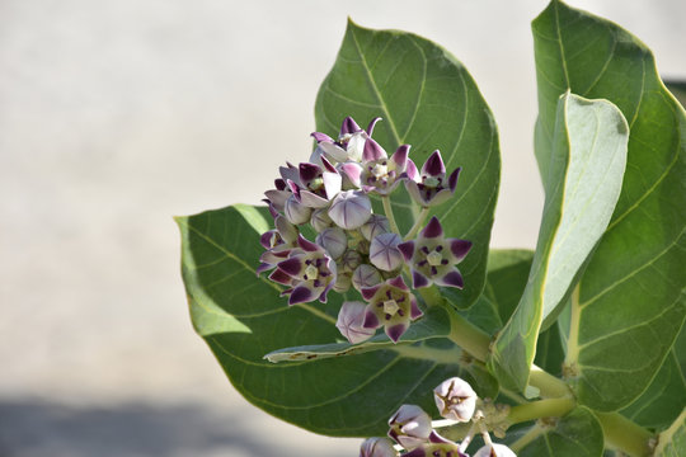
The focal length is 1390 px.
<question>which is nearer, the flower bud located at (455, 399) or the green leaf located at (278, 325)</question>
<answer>The flower bud</answer>
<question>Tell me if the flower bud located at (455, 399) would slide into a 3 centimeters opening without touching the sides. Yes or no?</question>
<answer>Yes</answer>
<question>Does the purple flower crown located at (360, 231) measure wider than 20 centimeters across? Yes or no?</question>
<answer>No</answer>
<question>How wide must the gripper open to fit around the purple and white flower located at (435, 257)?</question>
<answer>2 centimeters</answer>
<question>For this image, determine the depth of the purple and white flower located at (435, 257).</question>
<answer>46 centimeters</answer>
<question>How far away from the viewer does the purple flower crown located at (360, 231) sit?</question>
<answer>47 centimeters</answer>
